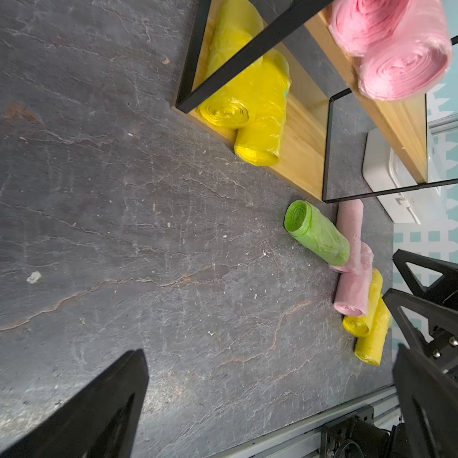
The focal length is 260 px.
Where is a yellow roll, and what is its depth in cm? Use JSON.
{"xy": [229, 108], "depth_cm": 26.6}
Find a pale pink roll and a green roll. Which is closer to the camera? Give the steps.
Pale pink roll: at (353, 285), depth ≈ 45.9 cm
Green roll: at (310, 228), depth ≈ 37.3 cm
Comparison: 37.3 < 45.9
Closer: green roll
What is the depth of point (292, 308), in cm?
38.9
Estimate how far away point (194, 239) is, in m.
0.279
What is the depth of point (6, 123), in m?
0.179
